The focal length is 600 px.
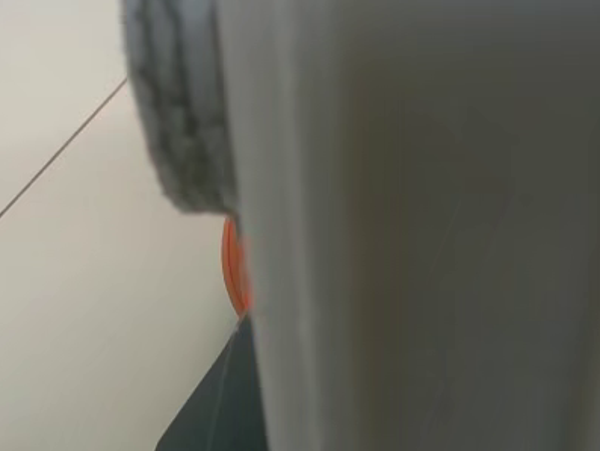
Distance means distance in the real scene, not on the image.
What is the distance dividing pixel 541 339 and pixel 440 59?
0.025m

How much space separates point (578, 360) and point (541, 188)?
1.6 cm

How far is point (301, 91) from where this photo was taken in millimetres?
47

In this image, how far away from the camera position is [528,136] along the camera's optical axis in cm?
4.7

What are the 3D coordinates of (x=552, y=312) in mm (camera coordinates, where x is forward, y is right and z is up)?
(50, 22, -7)

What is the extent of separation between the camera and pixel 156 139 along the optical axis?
0.051 metres

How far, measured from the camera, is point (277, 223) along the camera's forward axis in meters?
0.050

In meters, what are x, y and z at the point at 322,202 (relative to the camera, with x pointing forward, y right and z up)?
(0.049, 0.002, 0.002)

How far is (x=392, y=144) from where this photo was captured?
4.8cm

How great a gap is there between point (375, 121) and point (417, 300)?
0.015 meters

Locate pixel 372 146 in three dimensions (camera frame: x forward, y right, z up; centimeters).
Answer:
(4.8, 0.6, 0.6)

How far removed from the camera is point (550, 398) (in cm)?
5.2

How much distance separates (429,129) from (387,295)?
0.047 feet

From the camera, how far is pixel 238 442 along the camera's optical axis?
6.1cm

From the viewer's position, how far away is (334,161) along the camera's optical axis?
1.91 inches

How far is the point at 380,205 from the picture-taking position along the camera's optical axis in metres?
0.049
